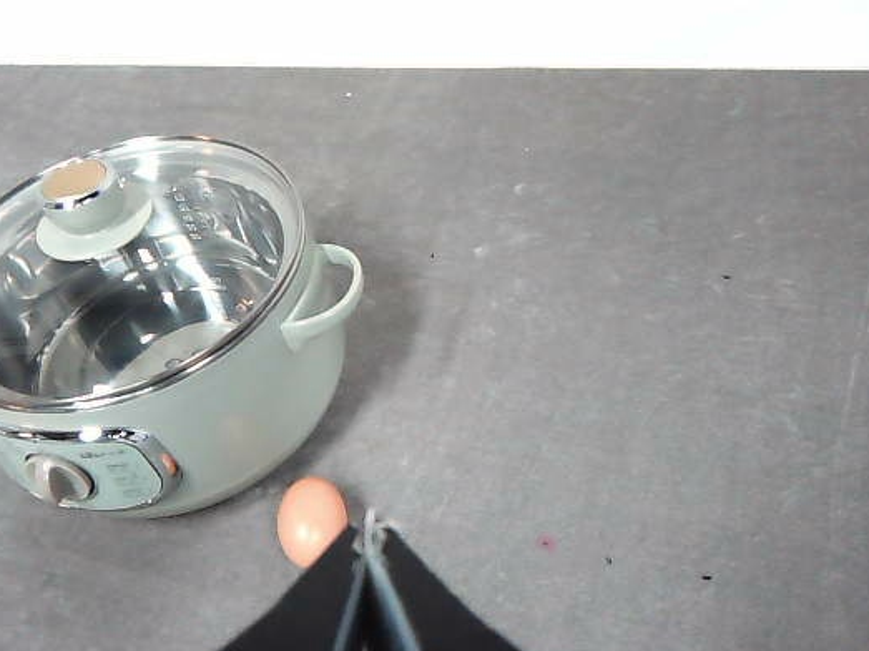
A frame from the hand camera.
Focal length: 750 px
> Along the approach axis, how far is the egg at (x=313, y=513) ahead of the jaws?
0.273 m
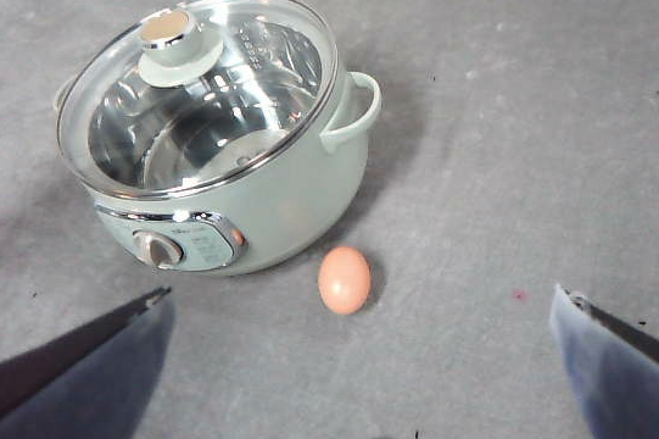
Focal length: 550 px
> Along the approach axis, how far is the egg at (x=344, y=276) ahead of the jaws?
0.269 m
